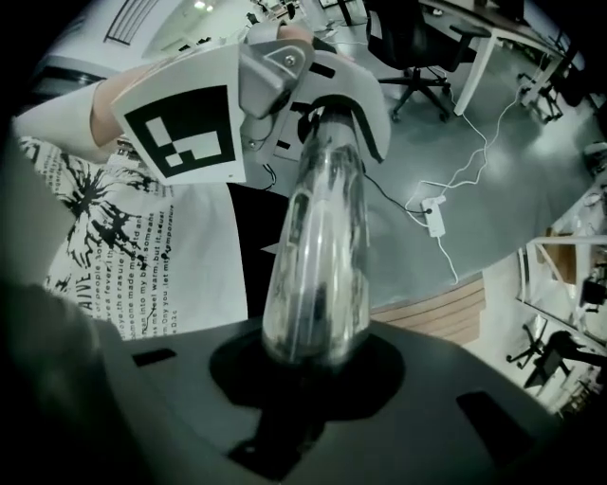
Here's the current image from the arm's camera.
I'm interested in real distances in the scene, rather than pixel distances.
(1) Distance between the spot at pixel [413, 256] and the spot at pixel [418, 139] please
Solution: 79.0 centimeters
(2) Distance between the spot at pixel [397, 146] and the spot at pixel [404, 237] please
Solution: 61.8 centimeters
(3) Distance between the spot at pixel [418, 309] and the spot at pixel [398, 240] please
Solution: 54.9 centimeters
